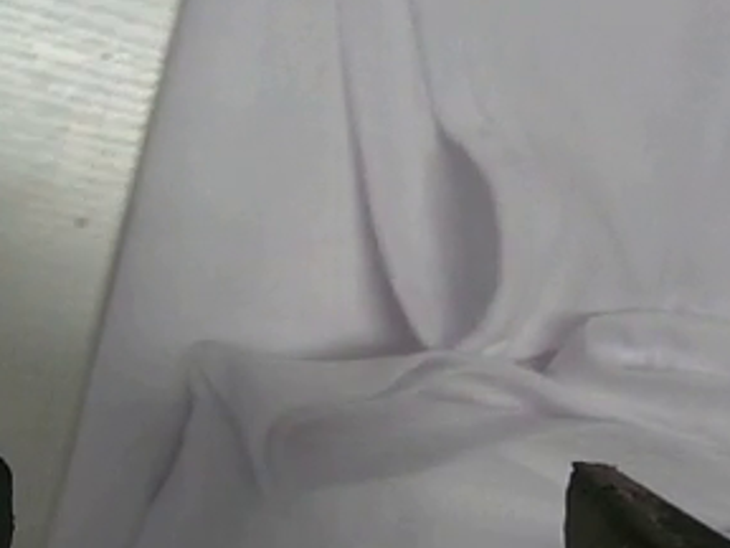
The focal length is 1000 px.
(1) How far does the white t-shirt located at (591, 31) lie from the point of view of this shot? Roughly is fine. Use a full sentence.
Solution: In camera coordinates, the white t-shirt located at (591, 31) has a depth of 24 cm.
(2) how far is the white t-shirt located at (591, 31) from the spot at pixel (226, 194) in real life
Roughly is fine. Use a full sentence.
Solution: Taking depth into account, the spot at pixel (226, 194) and the white t-shirt located at (591, 31) are 10 cm apart.
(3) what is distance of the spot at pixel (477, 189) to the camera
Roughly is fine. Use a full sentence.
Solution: The spot at pixel (477, 189) has a depth from the camera of 24 cm.
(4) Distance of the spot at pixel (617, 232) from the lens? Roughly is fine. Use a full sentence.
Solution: Along the camera's viewing axis, the spot at pixel (617, 232) is 26 cm out.
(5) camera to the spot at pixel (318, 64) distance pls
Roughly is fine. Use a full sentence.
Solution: Along the camera's viewing axis, the spot at pixel (318, 64) is 22 cm out.
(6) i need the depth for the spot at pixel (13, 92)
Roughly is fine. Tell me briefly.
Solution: The spot at pixel (13, 92) sits 20 cm from the camera.
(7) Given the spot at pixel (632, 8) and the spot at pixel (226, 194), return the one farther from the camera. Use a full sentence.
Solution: In terms of distance to the camera, between the spot at pixel (632, 8) and the spot at pixel (226, 194) the larger belongs to the spot at pixel (632, 8).
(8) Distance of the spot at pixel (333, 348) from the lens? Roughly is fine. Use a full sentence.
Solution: The estimated depth of the spot at pixel (333, 348) from the camera is 23 cm.
